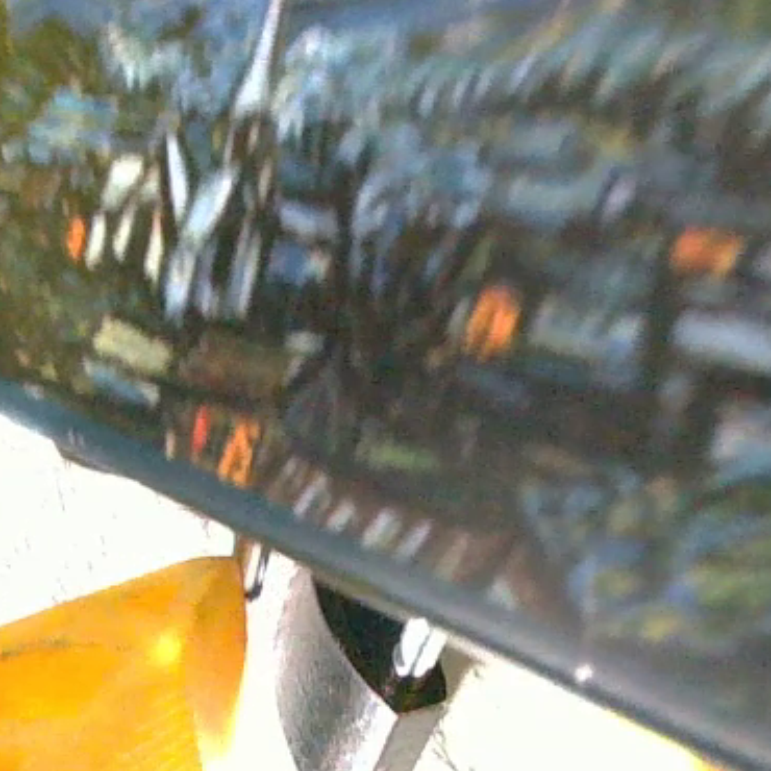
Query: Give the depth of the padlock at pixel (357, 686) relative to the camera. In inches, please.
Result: About 4 inches
